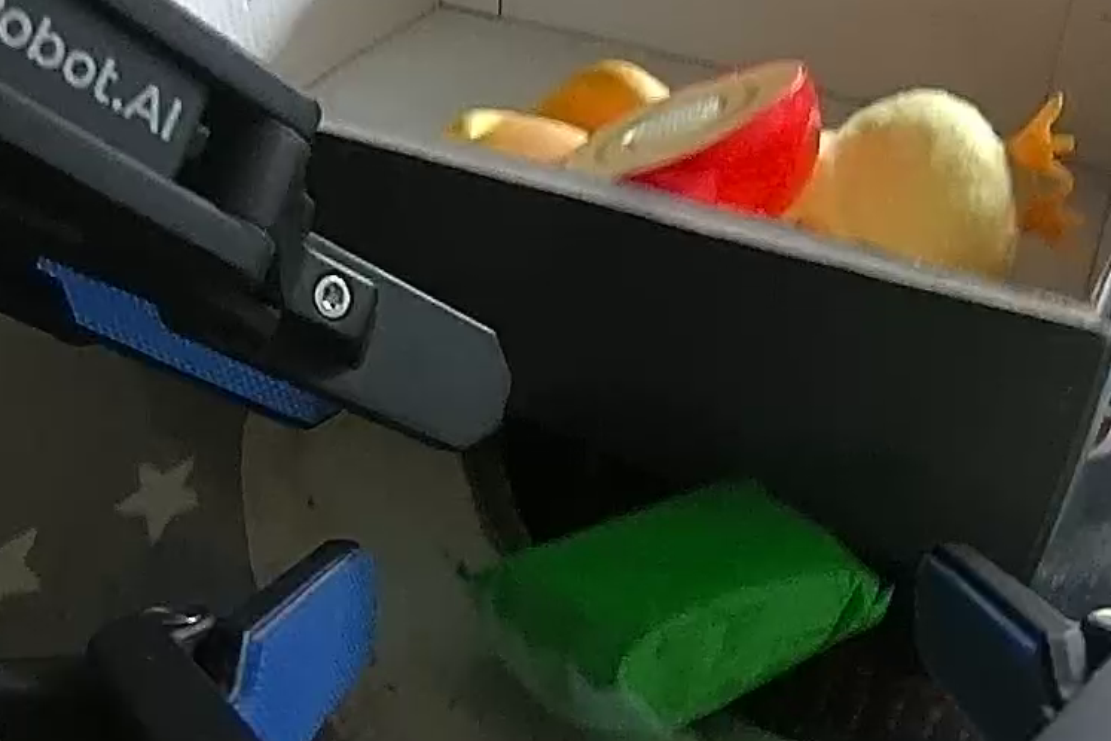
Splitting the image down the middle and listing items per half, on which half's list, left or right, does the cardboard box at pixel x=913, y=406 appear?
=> right
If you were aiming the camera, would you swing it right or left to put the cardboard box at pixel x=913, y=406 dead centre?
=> right
